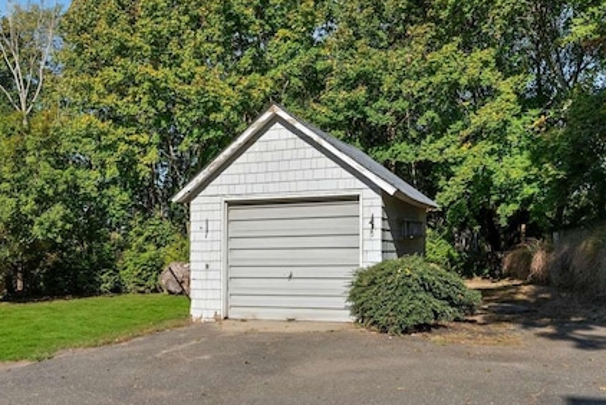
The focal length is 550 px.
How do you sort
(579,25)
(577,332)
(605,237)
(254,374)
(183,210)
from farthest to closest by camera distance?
(183,210) → (579,25) → (605,237) → (577,332) → (254,374)

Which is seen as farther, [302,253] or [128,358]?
[302,253]

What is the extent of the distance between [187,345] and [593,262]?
10.2 metres

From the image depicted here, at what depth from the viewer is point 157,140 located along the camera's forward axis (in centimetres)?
1895

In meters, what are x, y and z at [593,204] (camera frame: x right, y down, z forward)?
(9.35, 0.07, 18.82)

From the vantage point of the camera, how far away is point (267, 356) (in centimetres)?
759

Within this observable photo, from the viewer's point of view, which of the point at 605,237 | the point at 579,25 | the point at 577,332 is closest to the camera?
the point at 577,332

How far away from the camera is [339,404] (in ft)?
17.6

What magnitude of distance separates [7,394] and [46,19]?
86.4 feet

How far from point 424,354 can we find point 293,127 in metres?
5.09

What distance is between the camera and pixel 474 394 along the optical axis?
5.58 metres

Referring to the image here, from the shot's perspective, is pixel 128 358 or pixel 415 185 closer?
pixel 128 358

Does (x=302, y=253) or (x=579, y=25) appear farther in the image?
(x=579, y=25)

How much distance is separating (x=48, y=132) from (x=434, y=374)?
14.9m

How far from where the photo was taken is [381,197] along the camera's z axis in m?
10.3

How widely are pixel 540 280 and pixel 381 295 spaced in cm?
1052

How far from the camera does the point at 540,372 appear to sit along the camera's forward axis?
256 inches

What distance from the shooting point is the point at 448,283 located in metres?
9.36

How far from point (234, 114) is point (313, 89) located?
12.1ft

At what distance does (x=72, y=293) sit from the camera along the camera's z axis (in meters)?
17.6

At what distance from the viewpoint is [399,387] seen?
19.3 feet

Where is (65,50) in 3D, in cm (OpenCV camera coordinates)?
(-1108, -708, 2452)

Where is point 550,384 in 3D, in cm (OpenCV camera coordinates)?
(255, 189, 600)
